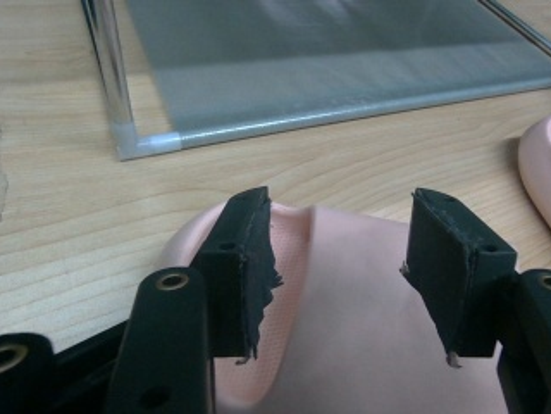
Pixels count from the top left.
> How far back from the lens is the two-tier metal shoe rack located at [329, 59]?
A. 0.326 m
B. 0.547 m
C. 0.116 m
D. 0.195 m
A. 0.326 m
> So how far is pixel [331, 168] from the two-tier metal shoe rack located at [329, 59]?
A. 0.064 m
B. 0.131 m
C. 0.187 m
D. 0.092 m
B. 0.131 m
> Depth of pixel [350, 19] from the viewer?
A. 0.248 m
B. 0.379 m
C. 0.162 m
B. 0.379 m
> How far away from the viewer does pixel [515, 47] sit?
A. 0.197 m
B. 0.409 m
B. 0.409 m
